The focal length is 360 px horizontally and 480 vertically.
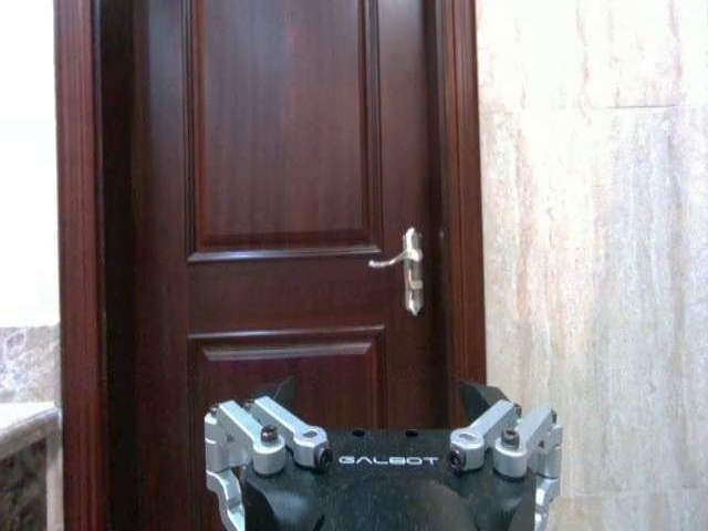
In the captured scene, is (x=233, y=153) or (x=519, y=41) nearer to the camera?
(x=519, y=41)

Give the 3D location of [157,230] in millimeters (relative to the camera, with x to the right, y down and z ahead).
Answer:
(-456, -62, 808)

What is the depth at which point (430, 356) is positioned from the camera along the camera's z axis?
81.3cm

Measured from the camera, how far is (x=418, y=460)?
5.14 inches

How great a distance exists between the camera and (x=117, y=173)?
75.9 cm

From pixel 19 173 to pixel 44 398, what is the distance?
13.37 inches

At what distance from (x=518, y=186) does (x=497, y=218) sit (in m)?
0.07

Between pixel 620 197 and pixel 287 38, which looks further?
pixel 287 38

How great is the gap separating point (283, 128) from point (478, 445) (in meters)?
0.78

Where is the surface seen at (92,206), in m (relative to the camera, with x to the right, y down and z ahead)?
(-0.526, -0.090, 0.703)

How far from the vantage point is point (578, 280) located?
0.73 metres

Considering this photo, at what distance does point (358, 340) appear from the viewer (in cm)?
81.5

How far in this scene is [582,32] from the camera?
2.442ft

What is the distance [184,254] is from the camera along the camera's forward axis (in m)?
0.81

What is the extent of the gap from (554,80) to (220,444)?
0.82 metres

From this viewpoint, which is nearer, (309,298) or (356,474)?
(356,474)

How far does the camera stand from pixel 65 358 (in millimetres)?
689

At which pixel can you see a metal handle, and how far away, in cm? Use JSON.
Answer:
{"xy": [408, 266], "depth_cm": 80.7}
